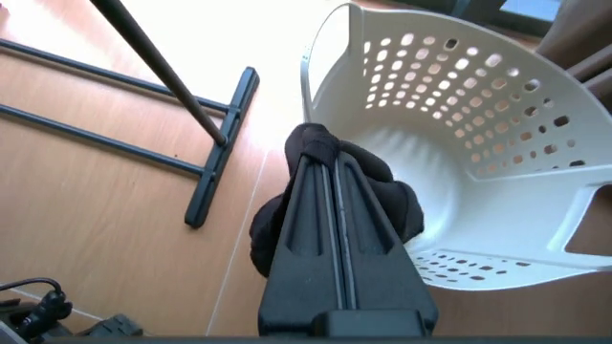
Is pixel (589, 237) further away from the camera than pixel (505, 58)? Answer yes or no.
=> yes
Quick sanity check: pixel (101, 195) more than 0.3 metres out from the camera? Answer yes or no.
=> yes
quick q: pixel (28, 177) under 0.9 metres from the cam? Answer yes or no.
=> yes
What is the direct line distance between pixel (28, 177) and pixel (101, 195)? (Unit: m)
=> roughly 0.164 metres
